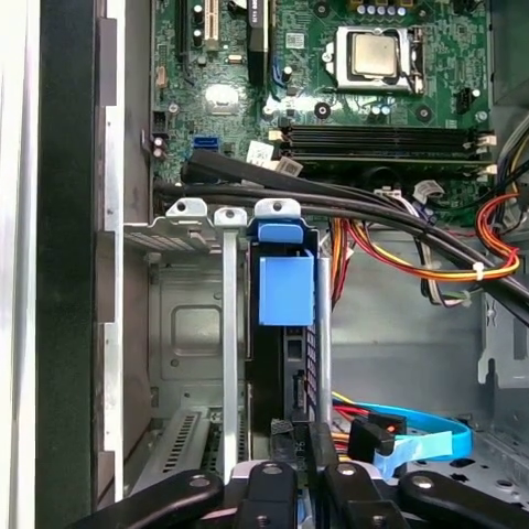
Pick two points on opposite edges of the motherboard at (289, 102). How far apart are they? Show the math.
True size ≈ 24.6 cm
Edge pixels: (152, 102), (488, 102)
Size in the image = 488 - 152 = 336 px
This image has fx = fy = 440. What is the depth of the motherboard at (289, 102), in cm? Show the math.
Depth = focal length × true size / size in the image = 440 × 24.6 / 336 = 32.2 cm
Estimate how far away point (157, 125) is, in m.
0.301
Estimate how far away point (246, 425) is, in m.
0.168
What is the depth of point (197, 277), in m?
0.317
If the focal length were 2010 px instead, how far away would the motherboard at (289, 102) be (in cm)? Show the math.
Depth = focal length × true size / size in the image = 2010 × 24.6 / 336 = 147.2 cm
